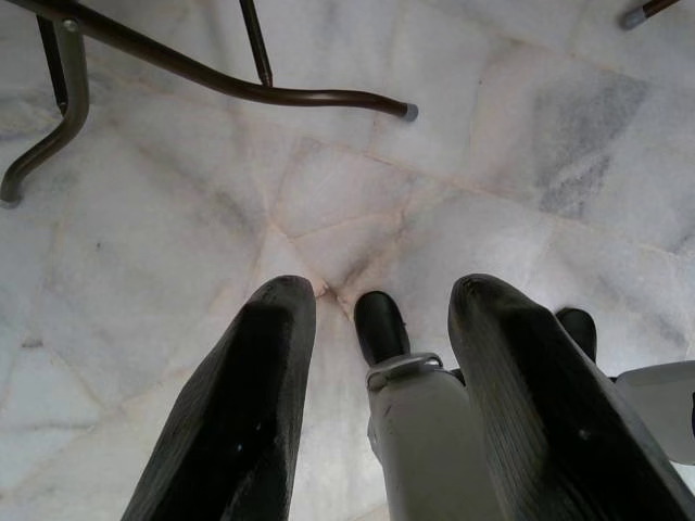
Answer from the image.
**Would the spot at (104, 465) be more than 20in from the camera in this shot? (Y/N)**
Y

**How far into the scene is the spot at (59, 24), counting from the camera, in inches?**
13.4in

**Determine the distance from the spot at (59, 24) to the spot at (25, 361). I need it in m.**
0.548m

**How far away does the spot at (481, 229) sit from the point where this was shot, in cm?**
68.4cm

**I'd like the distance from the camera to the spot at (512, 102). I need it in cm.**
69.6cm

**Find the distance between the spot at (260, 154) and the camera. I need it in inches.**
27.2in

